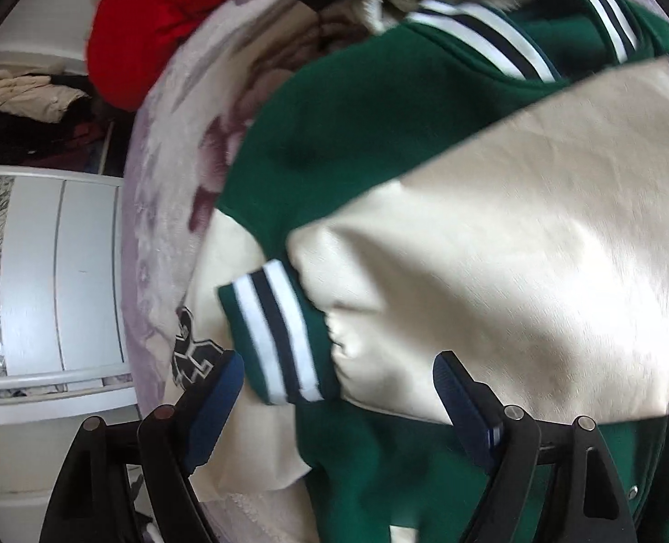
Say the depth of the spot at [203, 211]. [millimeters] 304 millimeters.
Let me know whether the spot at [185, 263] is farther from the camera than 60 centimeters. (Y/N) N.
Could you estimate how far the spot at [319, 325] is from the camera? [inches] 6.7 inches.
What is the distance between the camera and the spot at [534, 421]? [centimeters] 6.1 centimeters.
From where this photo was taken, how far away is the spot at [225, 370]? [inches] 3.8 inches.
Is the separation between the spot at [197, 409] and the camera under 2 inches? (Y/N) N.
